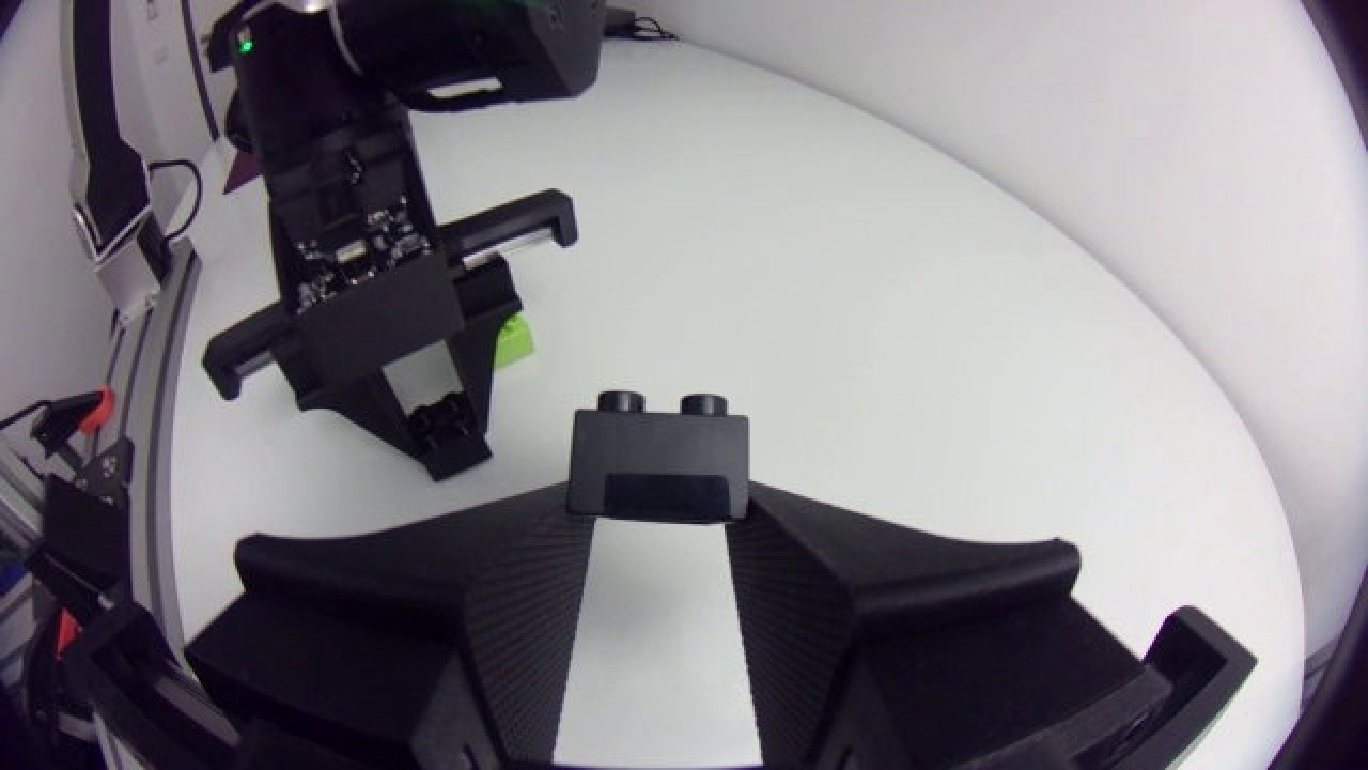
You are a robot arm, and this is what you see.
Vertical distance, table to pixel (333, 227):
14 cm
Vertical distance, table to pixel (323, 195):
15 cm
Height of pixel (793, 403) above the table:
0 cm
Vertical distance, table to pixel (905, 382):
0 cm
